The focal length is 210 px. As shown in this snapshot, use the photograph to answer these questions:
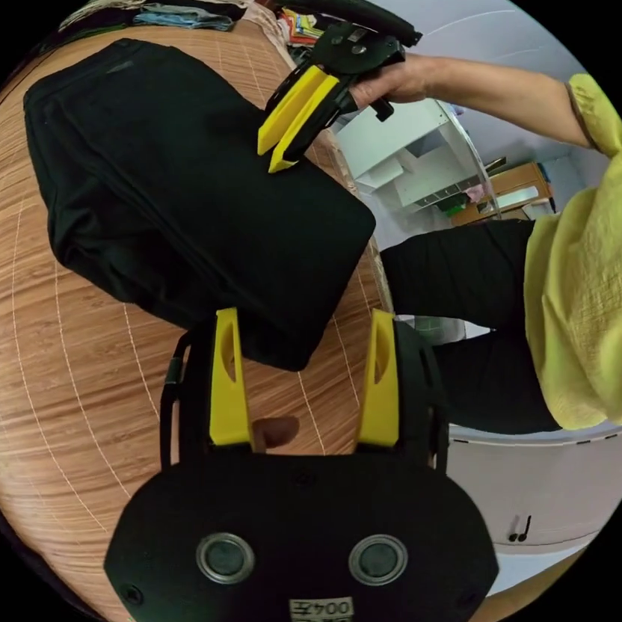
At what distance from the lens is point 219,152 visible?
170 millimetres

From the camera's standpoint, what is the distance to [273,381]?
19.3 cm

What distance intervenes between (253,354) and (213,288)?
6.4cm

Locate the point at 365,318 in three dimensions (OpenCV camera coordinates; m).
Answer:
(0.074, 0.011, 0.283)

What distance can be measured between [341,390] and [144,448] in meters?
0.211

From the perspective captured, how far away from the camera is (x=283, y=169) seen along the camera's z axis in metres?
0.214

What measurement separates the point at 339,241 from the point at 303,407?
18.9cm

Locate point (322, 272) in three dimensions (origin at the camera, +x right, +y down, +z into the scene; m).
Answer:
(0.013, -0.041, 0.222)

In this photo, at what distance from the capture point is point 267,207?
0.194 meters

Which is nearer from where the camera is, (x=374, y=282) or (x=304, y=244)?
(x=304, y=244)

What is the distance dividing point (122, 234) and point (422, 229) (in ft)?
8.513

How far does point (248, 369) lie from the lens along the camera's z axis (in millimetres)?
181

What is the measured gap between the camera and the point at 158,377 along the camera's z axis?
136mm

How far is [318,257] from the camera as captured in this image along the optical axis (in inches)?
8.70

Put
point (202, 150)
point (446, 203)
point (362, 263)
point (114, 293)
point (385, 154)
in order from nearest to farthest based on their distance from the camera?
point (114, 293)
point (202, 150)
point (362, 263)
point (385, 154)
point (446, 203)

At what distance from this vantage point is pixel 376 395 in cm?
7.4

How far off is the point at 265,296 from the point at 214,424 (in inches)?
5.06

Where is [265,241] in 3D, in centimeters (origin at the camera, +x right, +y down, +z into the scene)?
(-4.2, -6.4, 18.7)

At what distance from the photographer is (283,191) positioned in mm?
210

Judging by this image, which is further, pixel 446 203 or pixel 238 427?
pixel 446 203

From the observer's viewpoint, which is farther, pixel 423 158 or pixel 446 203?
pixel 446 203

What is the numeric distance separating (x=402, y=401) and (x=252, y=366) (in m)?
0.144

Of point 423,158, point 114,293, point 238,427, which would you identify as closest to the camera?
point 238,427
